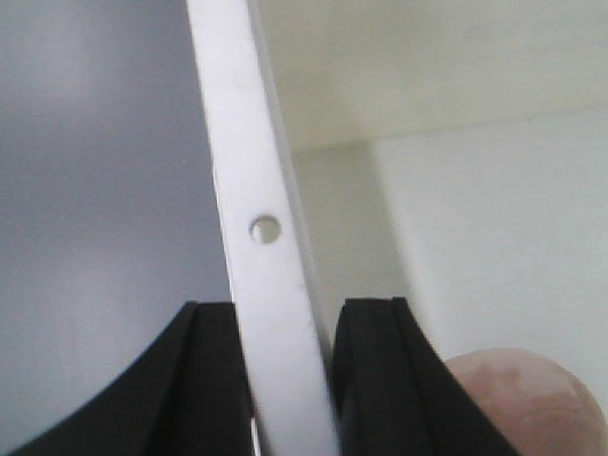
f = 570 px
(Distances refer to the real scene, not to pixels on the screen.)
| the point at x=321, y=378 to the point at x=277, y=286 straight line | 0.7 inches |
| range to the point at x=321, y=378 | 4.1 inches |
| nearest to cam (the point at x=330, y=367|the point at x=541, y=118) | The point at x=330, y=367 |
| the point at x=277, y=286-to-point at x=305, y=104 depth gap | 8.3 inches |
| depth at the point at x=441, y=105 | 13.7 inches |
| distance from the point at x=305, y=104 to the point at x=541, y=118 | 6.7 inches |
| the point at x=254, y=333 depth estimate | 4.1 inches |
